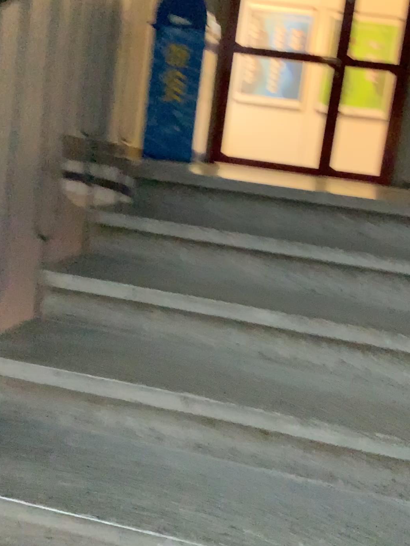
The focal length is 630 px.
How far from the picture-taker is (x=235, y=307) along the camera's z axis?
1821mm

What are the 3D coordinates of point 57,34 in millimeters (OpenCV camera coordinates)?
(-678, -1092, 2859)

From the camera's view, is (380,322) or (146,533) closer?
(146,533)

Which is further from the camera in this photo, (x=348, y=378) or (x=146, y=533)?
(x=348, y=378)

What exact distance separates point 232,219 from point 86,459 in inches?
42.6

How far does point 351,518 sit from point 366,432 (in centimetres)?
20

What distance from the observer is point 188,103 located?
13.5 feet

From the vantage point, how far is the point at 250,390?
5.25 feet

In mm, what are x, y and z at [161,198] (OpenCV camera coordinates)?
(-166, -285, 2403)

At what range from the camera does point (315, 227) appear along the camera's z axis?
2215 mm

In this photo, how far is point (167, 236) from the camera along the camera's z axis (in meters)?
2.16

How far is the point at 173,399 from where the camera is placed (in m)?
1.53

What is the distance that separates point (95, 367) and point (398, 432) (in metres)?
0.77

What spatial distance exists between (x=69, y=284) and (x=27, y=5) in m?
1.33

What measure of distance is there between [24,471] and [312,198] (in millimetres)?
1460

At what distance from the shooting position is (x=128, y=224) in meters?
2.17

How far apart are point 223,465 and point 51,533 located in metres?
0.41

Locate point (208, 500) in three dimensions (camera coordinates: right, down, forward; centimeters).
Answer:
(1, 49, 139)

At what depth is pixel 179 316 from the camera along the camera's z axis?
73.8 inches

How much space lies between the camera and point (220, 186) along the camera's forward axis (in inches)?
96.7
